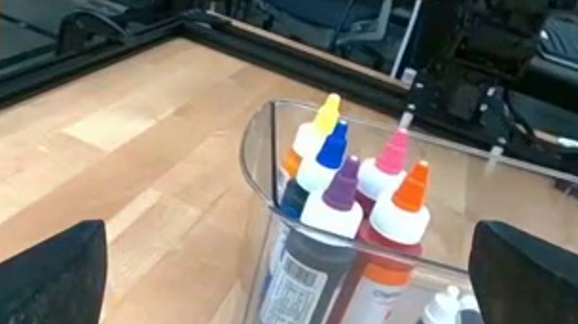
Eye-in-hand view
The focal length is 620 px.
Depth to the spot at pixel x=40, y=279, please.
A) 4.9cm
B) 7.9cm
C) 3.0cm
B)
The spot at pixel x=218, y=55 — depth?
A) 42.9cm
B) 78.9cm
B)
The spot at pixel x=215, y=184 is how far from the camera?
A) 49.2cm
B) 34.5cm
A)
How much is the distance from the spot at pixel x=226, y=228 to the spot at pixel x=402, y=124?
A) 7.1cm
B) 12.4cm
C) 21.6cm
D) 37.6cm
D)
